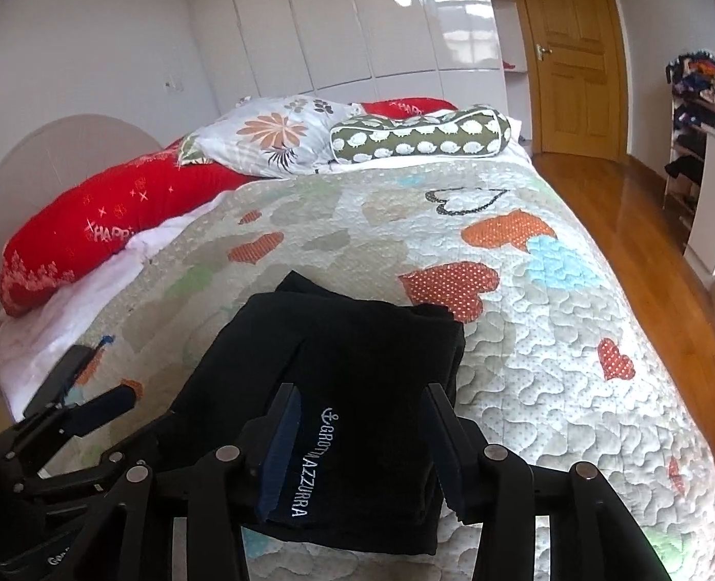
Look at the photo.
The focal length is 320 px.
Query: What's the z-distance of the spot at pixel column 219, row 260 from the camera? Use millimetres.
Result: 457 millimetres
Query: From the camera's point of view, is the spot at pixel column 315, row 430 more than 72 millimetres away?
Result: yes
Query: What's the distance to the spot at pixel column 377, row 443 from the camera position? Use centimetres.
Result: 14.7 centimetres
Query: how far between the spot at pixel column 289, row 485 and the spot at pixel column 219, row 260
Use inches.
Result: 15.6 inches
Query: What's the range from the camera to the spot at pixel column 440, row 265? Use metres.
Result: 0.314 metres
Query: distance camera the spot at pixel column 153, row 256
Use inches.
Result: 21.5 inches
